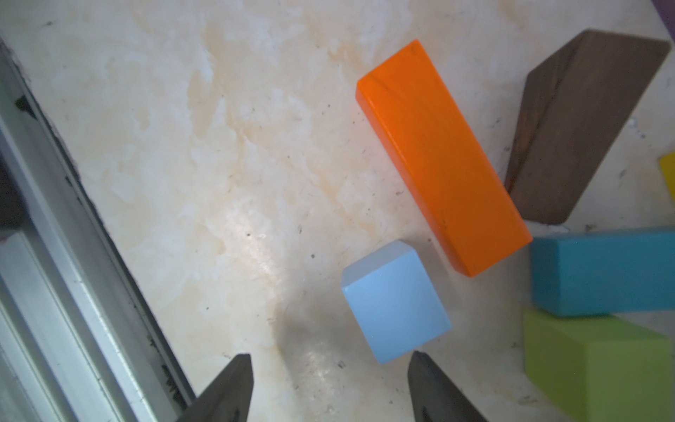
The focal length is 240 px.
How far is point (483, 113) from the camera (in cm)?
10.5
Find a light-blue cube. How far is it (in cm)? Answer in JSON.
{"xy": [396, 304], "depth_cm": 8.7}
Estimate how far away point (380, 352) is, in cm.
8.9
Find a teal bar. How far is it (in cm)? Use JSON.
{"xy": [603, 270], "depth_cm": 9.5}
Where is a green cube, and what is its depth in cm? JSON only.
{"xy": [599, 368], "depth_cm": 8.3}
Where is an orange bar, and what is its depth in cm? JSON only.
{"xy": [442, 157], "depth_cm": 9.2}
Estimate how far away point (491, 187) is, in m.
0.092
